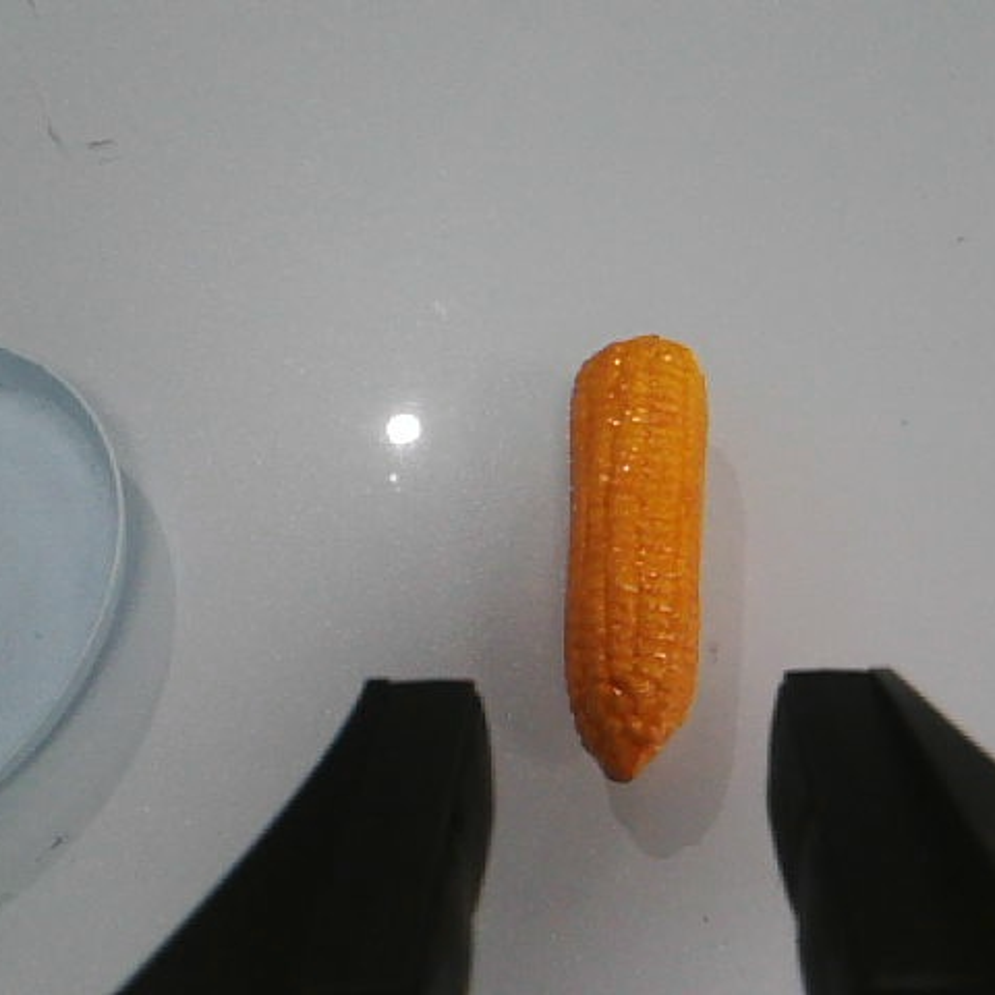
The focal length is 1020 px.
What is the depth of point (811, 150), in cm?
40.9
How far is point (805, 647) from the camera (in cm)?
31.5
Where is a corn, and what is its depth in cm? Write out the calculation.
Pixel: (641, 392)
Opposite edges: (630, 778), (640, 339)
Span in pixels = √((640 - 630)² + (778 - 339)²) = 439 px
Real span ≈ 13.2 cm
Depth = focal length × real span / span in pixels = 1020 × 13.2 / 439 = 30.7 cm
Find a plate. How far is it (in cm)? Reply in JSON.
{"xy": [38, 486], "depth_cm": 35.3}
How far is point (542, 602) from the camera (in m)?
0.33
